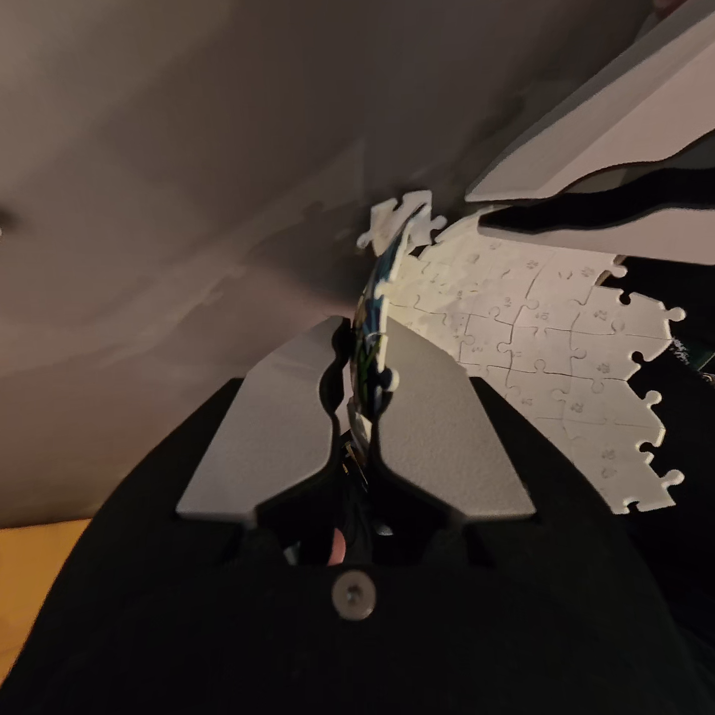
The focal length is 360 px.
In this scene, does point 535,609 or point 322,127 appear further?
point 322,127

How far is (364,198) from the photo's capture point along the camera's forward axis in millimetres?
120

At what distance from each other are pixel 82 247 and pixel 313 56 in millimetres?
72

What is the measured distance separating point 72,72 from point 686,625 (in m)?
0.386

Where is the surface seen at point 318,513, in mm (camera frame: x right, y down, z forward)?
(-8, 31, 73)

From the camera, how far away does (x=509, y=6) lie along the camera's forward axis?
3.65 inches

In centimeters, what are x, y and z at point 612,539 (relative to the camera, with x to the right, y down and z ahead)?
(4.2, 3.0, 6.0)

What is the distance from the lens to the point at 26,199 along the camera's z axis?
0.076 m

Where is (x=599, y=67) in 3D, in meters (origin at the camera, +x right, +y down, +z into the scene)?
(0.086, -0.104, 0.125)

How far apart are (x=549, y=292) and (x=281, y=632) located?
170 millimetres

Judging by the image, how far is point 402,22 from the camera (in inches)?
3.29

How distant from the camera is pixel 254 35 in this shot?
0.072 metres

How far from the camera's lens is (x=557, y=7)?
9.9 centimetres

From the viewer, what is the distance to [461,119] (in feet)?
0.373

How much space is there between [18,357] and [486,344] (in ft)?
0.598

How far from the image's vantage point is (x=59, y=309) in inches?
3.87

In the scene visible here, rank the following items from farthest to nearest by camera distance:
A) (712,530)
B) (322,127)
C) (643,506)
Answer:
(712,530) → (643,506) → (322,127)

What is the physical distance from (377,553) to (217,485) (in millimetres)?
392

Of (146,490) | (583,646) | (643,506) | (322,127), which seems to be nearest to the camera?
(583,646)

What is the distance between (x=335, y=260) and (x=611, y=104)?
90mm

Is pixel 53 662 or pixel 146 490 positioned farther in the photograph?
pixel 146 490

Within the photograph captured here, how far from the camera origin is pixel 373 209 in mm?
122

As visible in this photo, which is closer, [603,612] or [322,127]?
[603,612]
